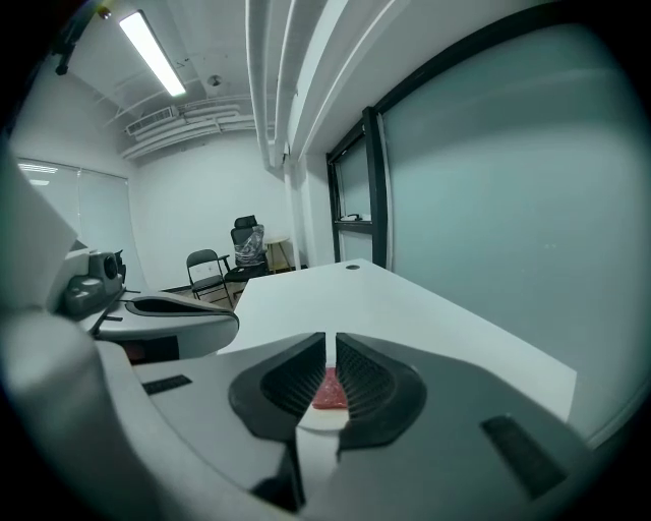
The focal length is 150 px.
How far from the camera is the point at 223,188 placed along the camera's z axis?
2300 mm

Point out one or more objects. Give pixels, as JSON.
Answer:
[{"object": "glass wall", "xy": [487, 183]}, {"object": "plate", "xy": [320, 417]}, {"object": "meat", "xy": [330, 389]}]

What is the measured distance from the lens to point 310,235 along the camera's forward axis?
2.097 meters

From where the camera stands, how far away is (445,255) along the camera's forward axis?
2.258 feet

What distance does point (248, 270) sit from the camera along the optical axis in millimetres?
2029

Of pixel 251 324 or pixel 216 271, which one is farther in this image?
pixel 216 271

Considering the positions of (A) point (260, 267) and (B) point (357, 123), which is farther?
(A) point (260, 267)

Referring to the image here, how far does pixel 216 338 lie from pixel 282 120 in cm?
178.8

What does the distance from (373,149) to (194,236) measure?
10.210ft

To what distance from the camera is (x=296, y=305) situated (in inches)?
17.84

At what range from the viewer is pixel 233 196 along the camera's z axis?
2389 millimetres

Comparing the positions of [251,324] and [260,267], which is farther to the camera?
[260,267]

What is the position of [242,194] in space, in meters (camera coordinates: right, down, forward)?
(-1.529, -1.175, 2.433)

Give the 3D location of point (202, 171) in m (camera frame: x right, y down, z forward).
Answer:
(-2.262, -1.612, 2.105)

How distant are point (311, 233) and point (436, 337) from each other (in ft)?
6.218

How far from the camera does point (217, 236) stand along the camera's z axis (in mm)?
2439

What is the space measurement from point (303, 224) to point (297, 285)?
216.7 cm

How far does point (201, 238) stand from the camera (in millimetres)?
2351
